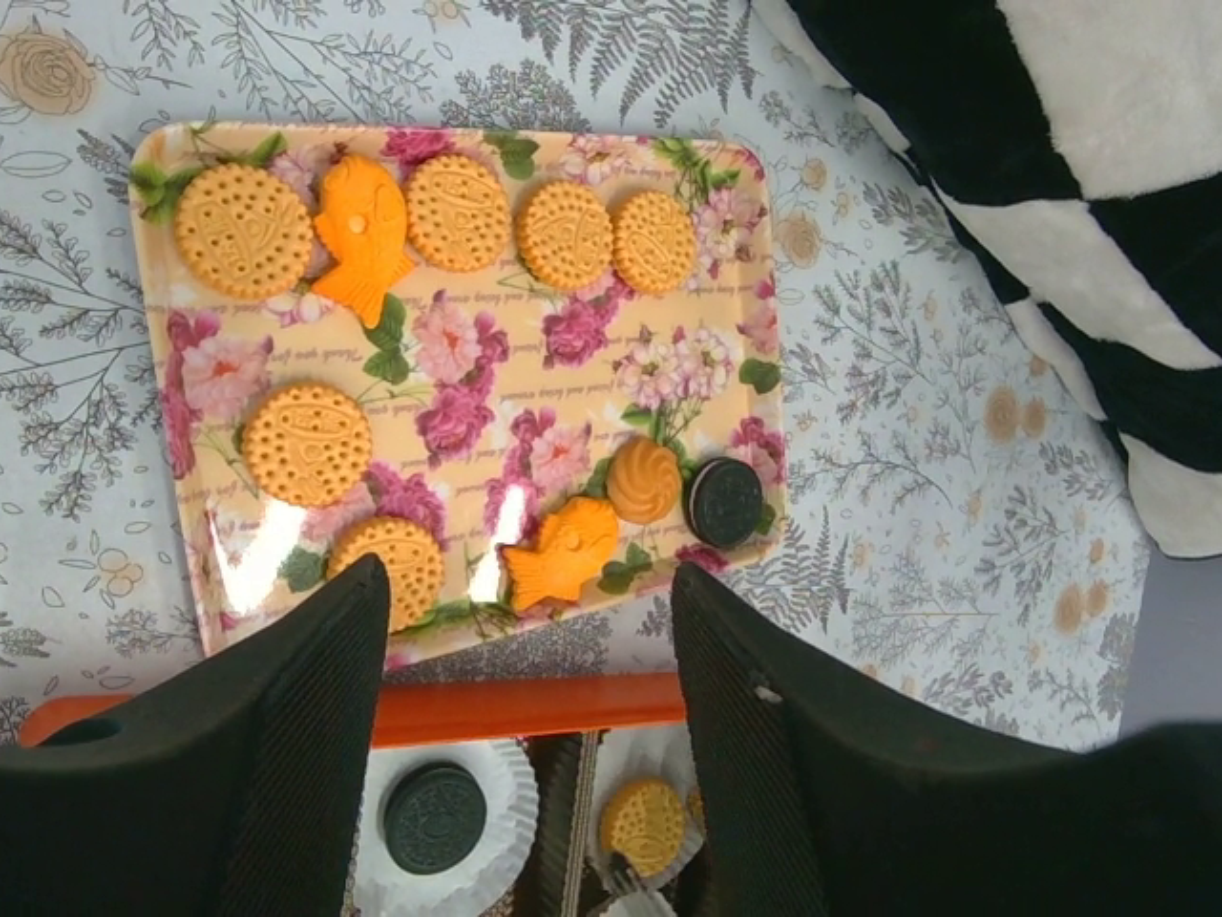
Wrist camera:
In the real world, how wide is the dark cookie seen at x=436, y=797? The dark cookie seen at x=436, y=797 is approximately 1.8 inches in width.
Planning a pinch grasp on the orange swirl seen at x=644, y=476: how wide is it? To fit around the orange swirl seen at x=644, y=476, the fingers should spread 1.4 inches.
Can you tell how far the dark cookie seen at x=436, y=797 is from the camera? The distance from the camera to the dark cookie seen at x=436, y=797 is 13.8 inches.
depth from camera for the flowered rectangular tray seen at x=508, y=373 Measured from the camera, the flowered rectangular tray seen at x=508, y=373 is 14.4 inches away.
